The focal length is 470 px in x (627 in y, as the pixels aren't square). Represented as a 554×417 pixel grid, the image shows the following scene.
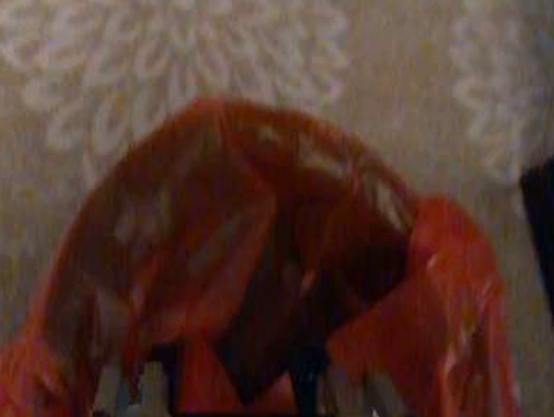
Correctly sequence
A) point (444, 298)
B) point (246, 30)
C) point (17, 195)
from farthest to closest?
1. point (246, 30)
2. point (17, 195)
3. point (444, 298)

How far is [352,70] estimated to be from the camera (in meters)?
0.639

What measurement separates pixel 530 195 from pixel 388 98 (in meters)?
0.203

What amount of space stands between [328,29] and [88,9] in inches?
12.44

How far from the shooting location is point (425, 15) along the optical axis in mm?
714

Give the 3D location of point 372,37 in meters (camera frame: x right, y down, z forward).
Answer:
(0.129, -0.177, 0.668)

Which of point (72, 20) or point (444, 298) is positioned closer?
point (444, 298)

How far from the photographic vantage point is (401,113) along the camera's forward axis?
25.29 inches

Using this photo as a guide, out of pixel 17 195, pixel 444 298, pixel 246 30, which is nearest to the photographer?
pixel 444 298

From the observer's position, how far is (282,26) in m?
0.627

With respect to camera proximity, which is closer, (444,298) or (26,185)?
(444,298)

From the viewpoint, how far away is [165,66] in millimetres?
549

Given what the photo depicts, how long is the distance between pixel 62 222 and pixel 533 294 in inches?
22.07

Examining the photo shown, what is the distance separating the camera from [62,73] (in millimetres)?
501

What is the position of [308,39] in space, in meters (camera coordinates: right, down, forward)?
(0.039, -0.169, 0.633)

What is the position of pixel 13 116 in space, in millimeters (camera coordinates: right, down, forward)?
(-284, -74, 469)

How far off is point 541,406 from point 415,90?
0.322 metres

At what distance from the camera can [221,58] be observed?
1.905ft

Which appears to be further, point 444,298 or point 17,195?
point 17,195

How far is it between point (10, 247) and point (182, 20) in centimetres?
29.0

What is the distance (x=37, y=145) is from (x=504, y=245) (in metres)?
0.566

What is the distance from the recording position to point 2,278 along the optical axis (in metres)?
0.420

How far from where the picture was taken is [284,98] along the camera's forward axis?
1.933 feet
